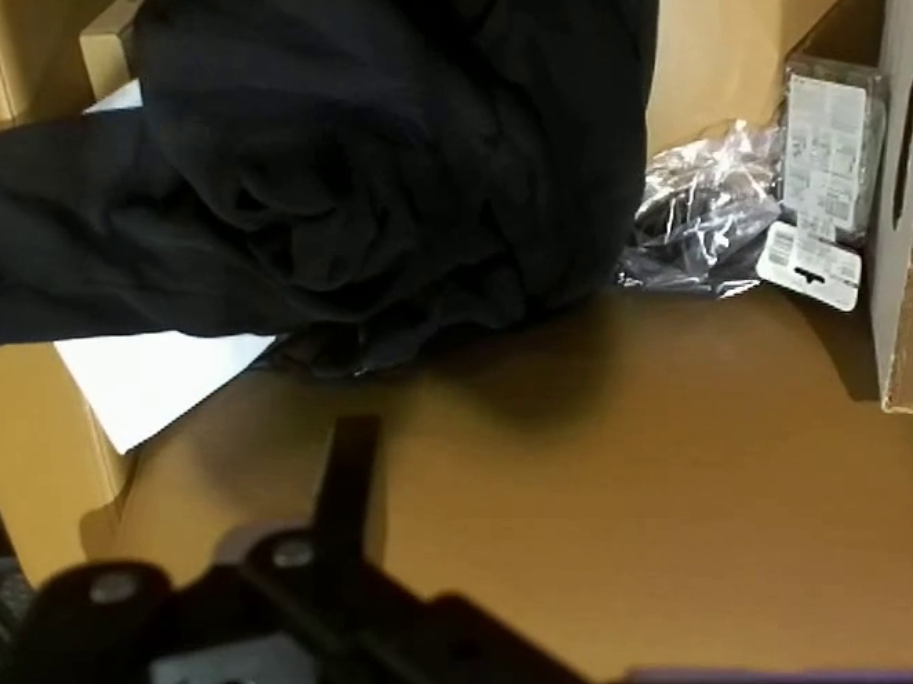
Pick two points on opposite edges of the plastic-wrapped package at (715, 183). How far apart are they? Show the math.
True size ≈ 13.6 cm
Opposite edges: (683, 292), (733, 124)
Apparent size = √((733 − 683)² + (292 − 124)²) = 175 px
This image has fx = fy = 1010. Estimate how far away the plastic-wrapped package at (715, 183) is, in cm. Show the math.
Depth = focal length × true size / apparent size = 1010 × 13.6 / 175 = 78.5 cm
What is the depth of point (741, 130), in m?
0.785
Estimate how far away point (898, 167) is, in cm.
65.0
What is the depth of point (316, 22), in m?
0.583
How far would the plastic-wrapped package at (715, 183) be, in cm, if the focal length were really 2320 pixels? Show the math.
Depth = focal length × true size / apparent size = 2320 × 13.6 / 175 = 180.3 cm
